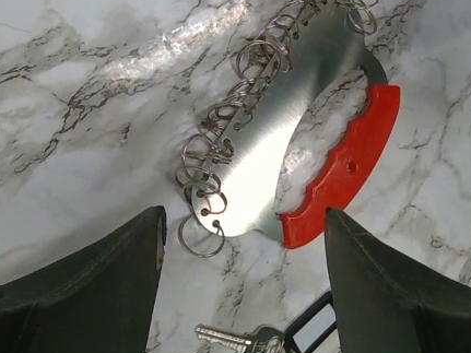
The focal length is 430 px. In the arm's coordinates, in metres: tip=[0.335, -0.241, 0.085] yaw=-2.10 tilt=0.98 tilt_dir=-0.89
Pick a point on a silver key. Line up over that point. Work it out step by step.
Silver key: pixel (260, 346)
Going straight down, the gripper lands at: (184, 203)
Gap right in the image: about 0.043 m
Gap up in the image: about -0.079 m
Image right, in the arm's axes = (cos(yaw), sin(yaw)) = (cos(-2.10), sin(-2.10)) = (-0.505, -0.863)
Image up, in the arm's axes = (-sin(yaw), cos(yaw)) = (0.863, -0.505)
Move = gap right * image right + gap up * image up = 0.043 * (-0.505, -0.863) + (-0.079) * (0.863, -0.505) = (-0.090, 0.003) m
Goal = tip + move = (0.335, -0.241) + (-0.090, 0.003) = (0.245, -0.238) m
Length of the move = sqrt((-0.090)^2 + 0.003^2) = 0.090 m
Lined up to begin with (within 0.02 m)? 0.090 >= 0.02, so no
